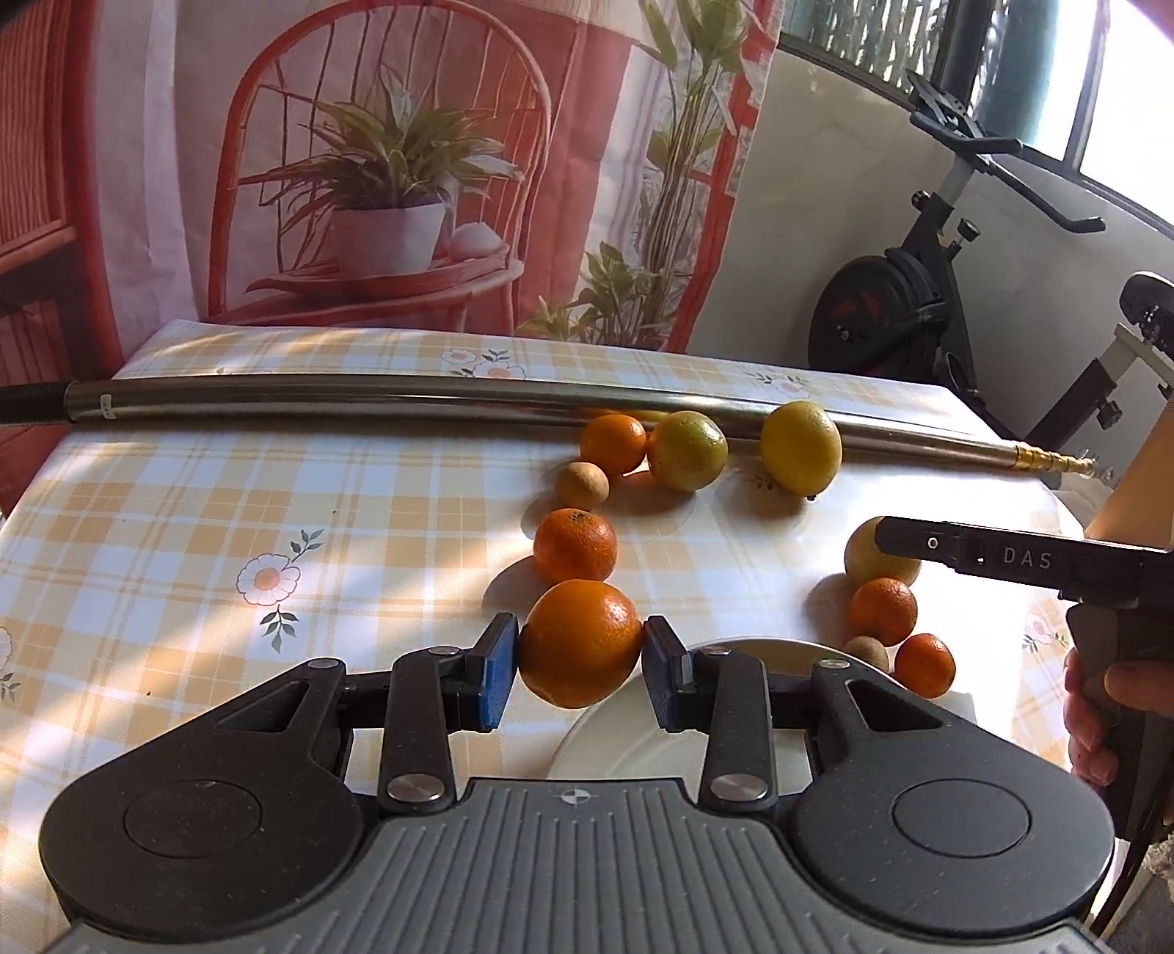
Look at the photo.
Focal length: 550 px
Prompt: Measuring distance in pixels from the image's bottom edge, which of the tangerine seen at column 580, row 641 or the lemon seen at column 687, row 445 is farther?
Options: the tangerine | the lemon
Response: the lemon

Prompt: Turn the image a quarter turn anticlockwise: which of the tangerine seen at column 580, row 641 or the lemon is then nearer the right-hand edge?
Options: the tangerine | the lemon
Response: the tangerine

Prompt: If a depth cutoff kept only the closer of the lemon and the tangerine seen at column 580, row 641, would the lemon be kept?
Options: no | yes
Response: no

